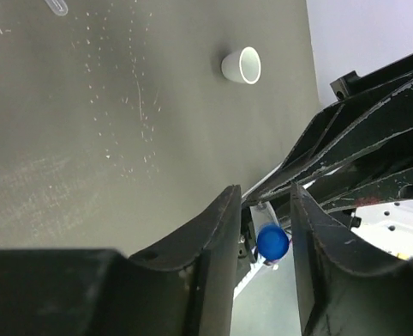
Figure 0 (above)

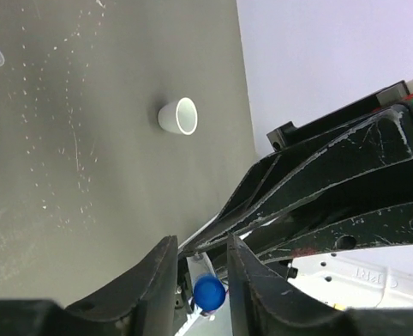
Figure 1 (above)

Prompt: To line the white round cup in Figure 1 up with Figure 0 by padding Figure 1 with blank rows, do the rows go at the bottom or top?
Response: bottom

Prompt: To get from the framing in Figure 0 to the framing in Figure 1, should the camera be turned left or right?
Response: right

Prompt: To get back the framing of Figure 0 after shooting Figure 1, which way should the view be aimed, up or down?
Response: down

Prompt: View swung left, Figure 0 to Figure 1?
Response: no

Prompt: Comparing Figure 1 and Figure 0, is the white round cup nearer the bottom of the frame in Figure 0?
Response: no

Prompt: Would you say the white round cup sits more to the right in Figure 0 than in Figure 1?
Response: yes

